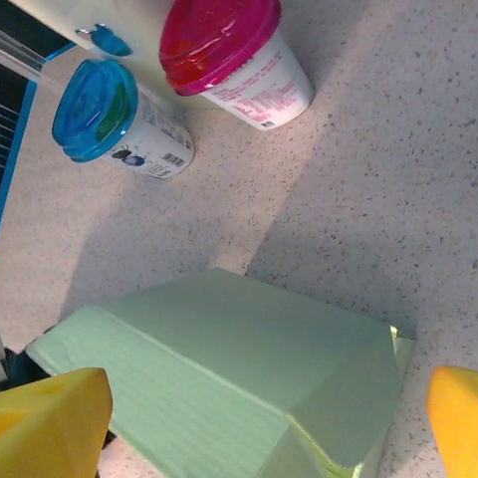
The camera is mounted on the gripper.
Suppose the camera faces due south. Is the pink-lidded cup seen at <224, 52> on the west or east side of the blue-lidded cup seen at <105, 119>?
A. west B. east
A. west
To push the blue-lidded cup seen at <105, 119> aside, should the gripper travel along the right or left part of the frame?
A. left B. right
A. left
